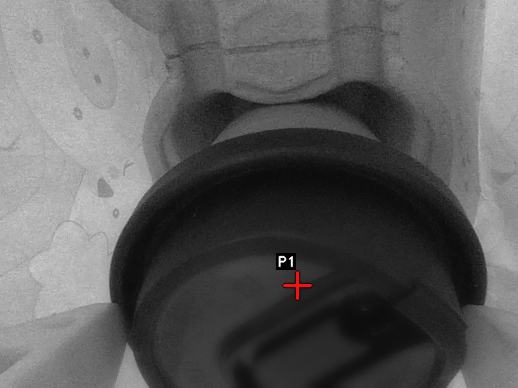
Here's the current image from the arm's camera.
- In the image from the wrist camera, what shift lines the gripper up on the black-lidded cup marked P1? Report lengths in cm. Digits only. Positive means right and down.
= 0.1, -2.0
